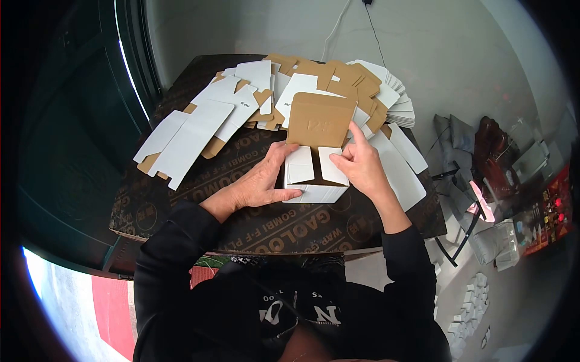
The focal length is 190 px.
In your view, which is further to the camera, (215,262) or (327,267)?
(215,262)

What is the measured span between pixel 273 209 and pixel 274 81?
1.251 feet

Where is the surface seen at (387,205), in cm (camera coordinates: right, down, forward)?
(14.4, 3.7, 28.4)

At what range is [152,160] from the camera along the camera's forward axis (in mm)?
330

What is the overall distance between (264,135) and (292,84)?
16.5cm

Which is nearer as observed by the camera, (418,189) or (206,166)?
(206,166)

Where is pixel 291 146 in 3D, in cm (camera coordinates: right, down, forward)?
(-1.6, -6.7, 33.1)

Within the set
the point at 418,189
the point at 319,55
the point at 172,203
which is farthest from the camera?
the point at 319,55

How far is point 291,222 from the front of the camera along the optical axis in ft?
1.183

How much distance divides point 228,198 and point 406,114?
59.9cm

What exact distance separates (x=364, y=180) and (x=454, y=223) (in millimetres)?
1854

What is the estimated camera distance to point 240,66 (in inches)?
19.24

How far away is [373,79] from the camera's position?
1.475 ft

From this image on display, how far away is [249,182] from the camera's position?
0.309m

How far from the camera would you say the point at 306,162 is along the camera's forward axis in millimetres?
340

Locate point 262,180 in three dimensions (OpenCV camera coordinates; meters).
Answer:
(-0.064, -0.005, 0.306)

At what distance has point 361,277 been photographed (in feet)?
3.130

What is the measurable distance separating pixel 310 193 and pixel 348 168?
0.087 meters

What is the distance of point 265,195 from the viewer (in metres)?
0.312

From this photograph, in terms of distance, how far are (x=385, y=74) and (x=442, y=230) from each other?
0.510 m

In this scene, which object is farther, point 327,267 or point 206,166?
point 327,267

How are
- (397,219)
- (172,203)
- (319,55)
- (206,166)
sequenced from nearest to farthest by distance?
(397,219) → (172,203) → (206,166) → (319,55)

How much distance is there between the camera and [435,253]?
118.4cm
